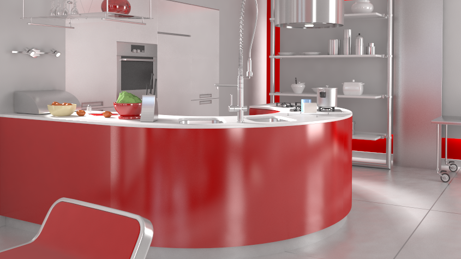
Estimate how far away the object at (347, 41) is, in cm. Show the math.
Endpoints: (347, 29), (347, 54)
Real span: about 33.1 cm
Span in the image = 54 - 29 = 25 px
Focal length: about 480 px
Depth = focal length * real span / span in the image = 480 * 33.1 / 25 = 635.5 cm
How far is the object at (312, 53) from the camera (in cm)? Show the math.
Endpoints: (302, 53), (320, 53)
Real span: about 23.5 cm
Span in the image = 320 - 302 = 18 px
Depth = focal length * real span / span in the image = 480 * 23.5 / 18 = 626.7 cm
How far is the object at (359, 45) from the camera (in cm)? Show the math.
Endpoints: (359, 33), (359, 55)
Real span: about 27.6 cm
Span in the image = 55 - 33 = 22 px
Depth = focal length * real span / span in the image = 480 * 27.6 / 22 = 602.2 cm
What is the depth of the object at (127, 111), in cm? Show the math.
Endpoints: (113, 105), (141, 106)
Real span: about 20.0 cm
Span in the image = sqrt((141 - 113)^2 + (106 - 105)^2) = 28 px
Depth = focal length * real span / span in the image = 480 * 20.0 / 28 = 342.9 cm
